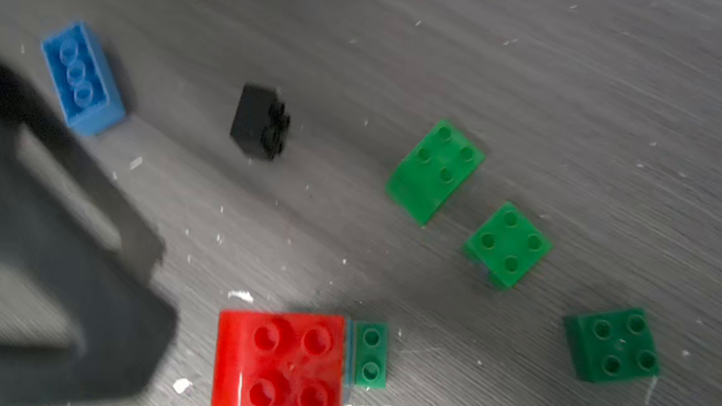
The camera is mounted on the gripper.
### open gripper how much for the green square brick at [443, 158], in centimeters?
3.1 centimetres or so.

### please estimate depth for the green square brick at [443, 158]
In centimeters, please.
Its depth is about 23.7 centimetres.

